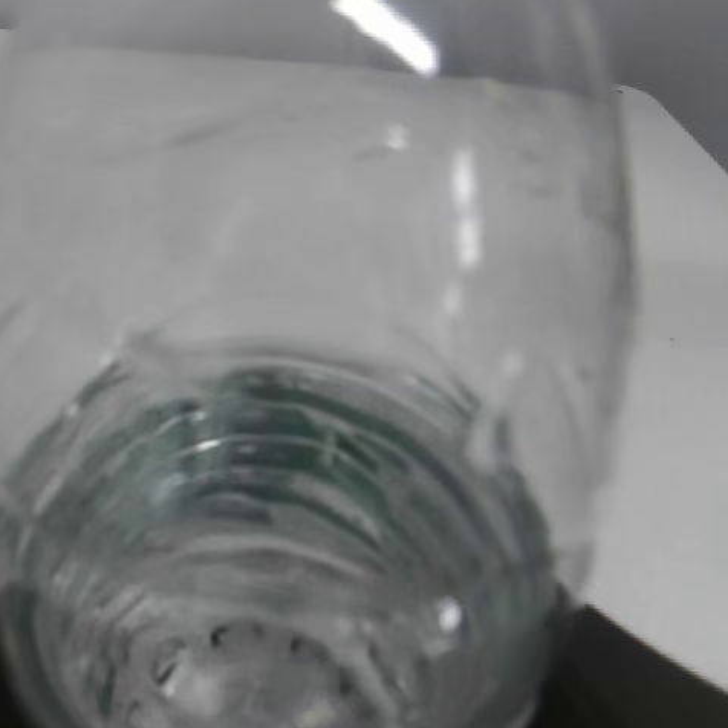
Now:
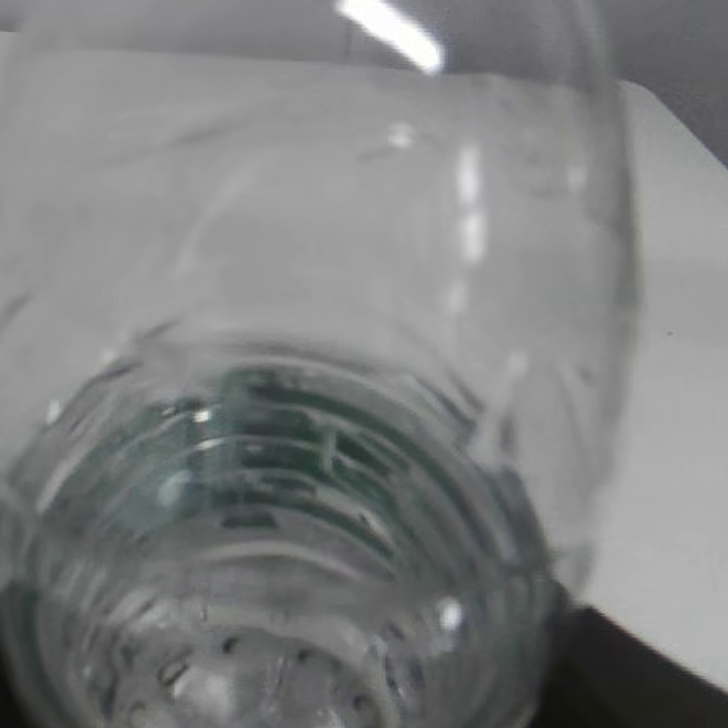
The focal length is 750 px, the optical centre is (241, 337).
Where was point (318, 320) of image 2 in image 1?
[317, 319]
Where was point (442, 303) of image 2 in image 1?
[441, 304]
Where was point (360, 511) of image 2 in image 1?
[356, 508]
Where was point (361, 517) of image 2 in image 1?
[357, 514]
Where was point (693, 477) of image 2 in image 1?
[688, 479]
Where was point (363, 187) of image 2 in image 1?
[362, 187]
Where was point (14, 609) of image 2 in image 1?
on the gripper
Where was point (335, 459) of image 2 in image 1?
[334, 458]
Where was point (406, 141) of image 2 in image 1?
[401, 144]
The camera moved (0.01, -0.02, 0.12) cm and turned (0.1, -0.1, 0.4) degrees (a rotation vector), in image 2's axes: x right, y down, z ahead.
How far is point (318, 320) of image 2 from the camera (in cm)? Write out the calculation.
In image 1: (317, 319)
Lens distortion: small
Without the rotation = (317, 319) rotated by (-0.1, 0.1, -0.4) degrees = (318, 320)
Disparity in x = 318 - 318 = 0 px, too small to triangulate
Depth: about 27.4 cm
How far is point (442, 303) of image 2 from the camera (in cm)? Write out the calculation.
In image 1: (441, 304)
Lens distortion: small
Without the rotation = (441, 304) rotated by (-0.1, 0.1, -0.4) degrees = (442, 304)
Disparity in y = 304 - 303 = 1 px, too small to triangulate
Depth: about 29.1 cm
